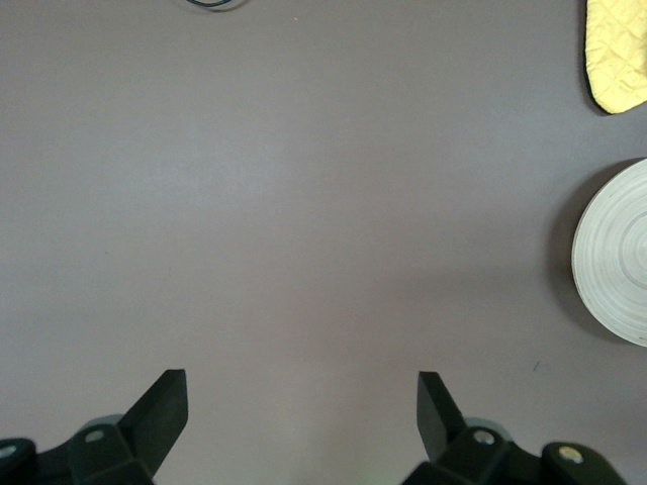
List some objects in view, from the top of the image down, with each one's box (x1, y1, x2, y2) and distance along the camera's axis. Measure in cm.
yellow quilted oven mitt: [585, 0, 647, 113]; 56.8 cm
white round trivet: [572, 159, 647, 347]; 60.2 cm

